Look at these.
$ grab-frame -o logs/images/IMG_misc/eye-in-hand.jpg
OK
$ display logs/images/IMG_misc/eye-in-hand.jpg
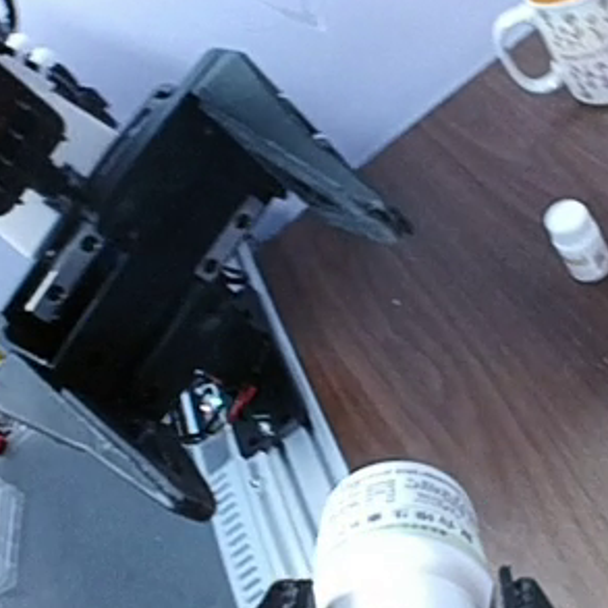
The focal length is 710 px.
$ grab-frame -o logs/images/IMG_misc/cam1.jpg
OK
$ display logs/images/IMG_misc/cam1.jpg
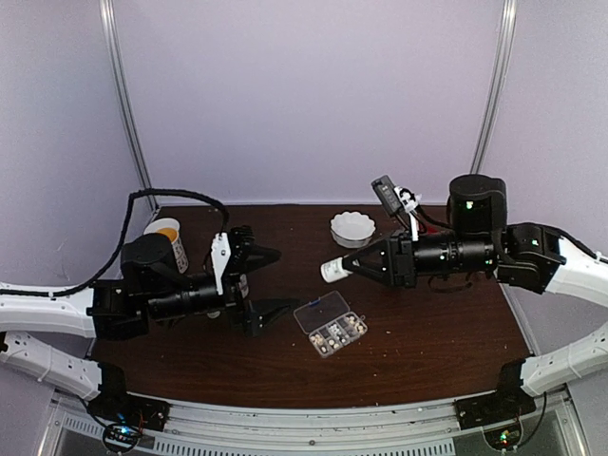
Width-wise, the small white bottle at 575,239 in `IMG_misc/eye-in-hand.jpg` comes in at 4 centimetres.
